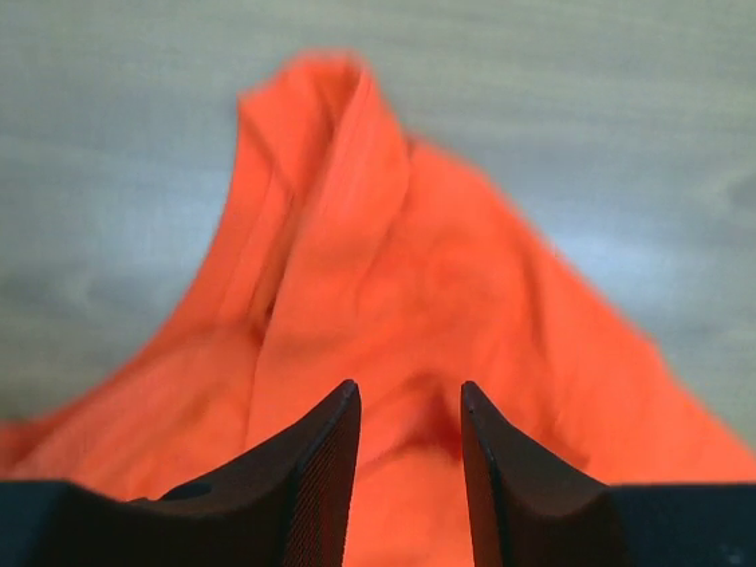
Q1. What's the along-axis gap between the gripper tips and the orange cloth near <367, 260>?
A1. approximately 8.7 cm

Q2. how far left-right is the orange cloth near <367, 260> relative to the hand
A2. left 2.0 cm

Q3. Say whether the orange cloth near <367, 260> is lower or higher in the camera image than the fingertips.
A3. higher

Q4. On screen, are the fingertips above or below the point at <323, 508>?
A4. above

